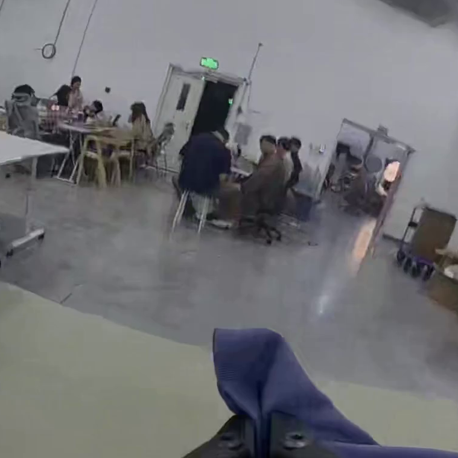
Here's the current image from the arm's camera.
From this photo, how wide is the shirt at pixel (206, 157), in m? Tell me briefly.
The shirt at pixel (206, 157) measures 0.488 meters across.
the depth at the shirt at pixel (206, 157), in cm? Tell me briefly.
Looking through the camera, the shirt at pixel (206, 157) is about 326.3 centimeters away.
